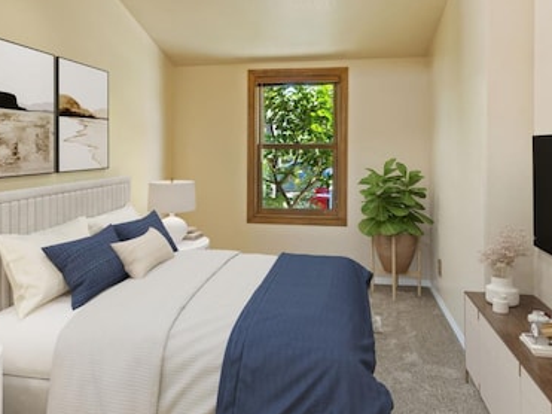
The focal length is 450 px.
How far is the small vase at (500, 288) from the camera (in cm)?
249.4
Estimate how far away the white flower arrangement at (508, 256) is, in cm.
249.4
